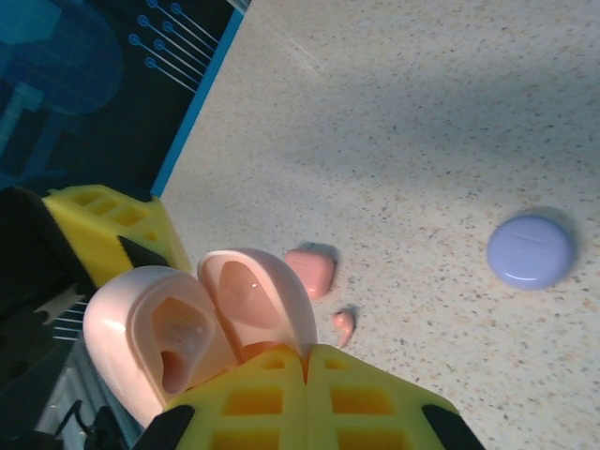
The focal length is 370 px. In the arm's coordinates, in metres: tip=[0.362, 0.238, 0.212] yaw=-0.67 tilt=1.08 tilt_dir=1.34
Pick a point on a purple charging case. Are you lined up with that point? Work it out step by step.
Purple charging case: pixel (531, 250)
Where the gripper would land if it went straight down: (306, 365)
Error right in the picture: about 0.039 m
Error up in the picture: about 0.079 m
Picture right, in the arm's axes = (cos(yaw), sin(yaw)) = (cos(-0.67), sin(-0.67)) = (0.784, -0.621)
Picture up, in the arm's axes = (-sin(yaw), cos(yaw)) = (0.621, 0.784)
Move = error right * picture right + error up * picture up = 0.039 * (0.784, -0.621) + 0.079 * (0.621, 0.784) = (0.080, 0.038) m
Goal = tip + move = (0.362, 0.238) + (0.080, 0.038) = (0.442, 0.276) m
Distance to move = sqrt(0.080^2 + 0.038^2) = 0.089 m
Lined up (within 0.02 m)? 0.089 >= 0.02, so no
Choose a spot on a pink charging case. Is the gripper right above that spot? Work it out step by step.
Pink charging case: pixel (202, 328)
Where the gripper would land if it went straight down: (306, 365)
Error right in the picture: about -0.009 m
Error up in the picture: about 0.006 m
Picture right, in the arm's axes = (cos(yaw), sin(yaw)) = (cos(-0.67), sin(-0.67)) = (0.784, -0.621)
Picture up, in the arm's axes = (-sin(yaw), cos(yaw)) = (0.621, 0.784)
Move = error right * picture right + error up * picture up = -0.009 * (0.784, -0.621) + 0.006 * (0.621, 0.784) = (-0.003, 0.010) m
Goal = tip + move = (0.362, 0.238) + (-0.003, 0.010) = (0.359, 0.248) m
Distance to move = sqrt((-0.003)^2 + 0.010^2) = 0.010 m
Lined up (within 0.02 m)? 0.010 < 0.02, so yes
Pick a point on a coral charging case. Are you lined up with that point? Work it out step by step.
Coral charging case: pixel (312, 269)
Where the gripper would land if it went straight down: (306, 365)
Error right in the picture: about -0.136 m
Error up in the picture: about 0.110 m
Picture right, in the arm's axes = (cos(yaw), sin(yaw)) = (cos(-0.67), sin(-0.67)) = (0.784, -0.621)
Picture up, in the arm's axes = (-sin(yaw), cos(yaw)) = (0.621, 0.784)
Move = error right * picture right + error up * picture up = -0.136 * (0.784, -0.621) + 0.110 * (0.621, 0.784) = (-0.038, 0.171) m
Goal = tip + move = (0.362, 0.238) + (-0.038, 0.171) = (0.324, 0.409) m
Distance to move = sqrt((-0.038)^2 + 0.171^2) = 0.175 m
Lined up (within 0.02 m)? 0.175 >= 0.02, so no
